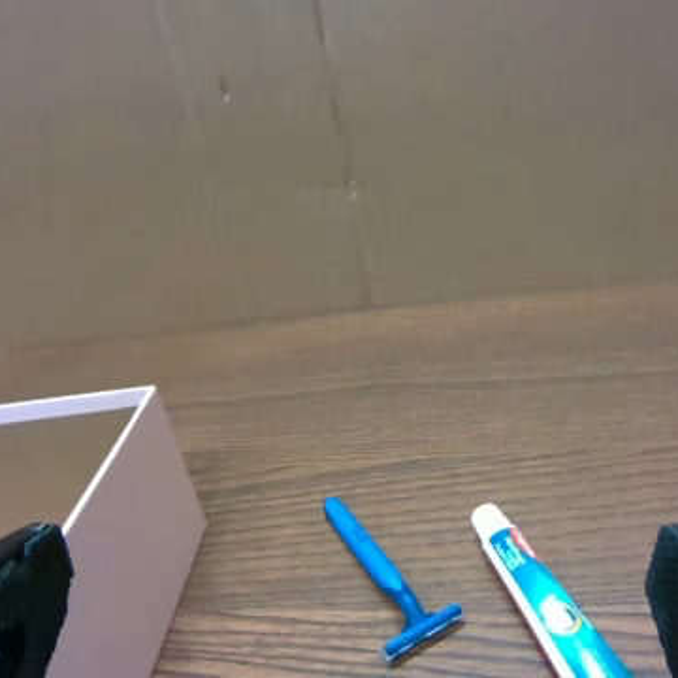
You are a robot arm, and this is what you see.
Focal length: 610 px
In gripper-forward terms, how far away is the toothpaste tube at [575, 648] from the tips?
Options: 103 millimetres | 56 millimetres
103 millimetres
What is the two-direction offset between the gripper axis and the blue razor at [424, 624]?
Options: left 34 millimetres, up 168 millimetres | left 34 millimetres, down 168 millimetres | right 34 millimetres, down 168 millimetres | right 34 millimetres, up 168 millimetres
right 34 millimetres, down 168 millimetres
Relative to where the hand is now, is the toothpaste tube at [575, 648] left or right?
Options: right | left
right
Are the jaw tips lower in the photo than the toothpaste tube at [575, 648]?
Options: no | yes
no
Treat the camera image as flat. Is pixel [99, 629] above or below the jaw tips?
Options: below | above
below
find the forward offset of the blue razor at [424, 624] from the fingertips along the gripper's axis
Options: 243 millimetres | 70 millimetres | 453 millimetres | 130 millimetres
130 millimetres
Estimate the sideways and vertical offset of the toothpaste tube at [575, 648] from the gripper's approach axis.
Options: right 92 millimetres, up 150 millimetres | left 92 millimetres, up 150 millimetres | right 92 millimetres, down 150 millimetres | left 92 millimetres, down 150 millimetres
right 92 millimetres, down 150 millimetres
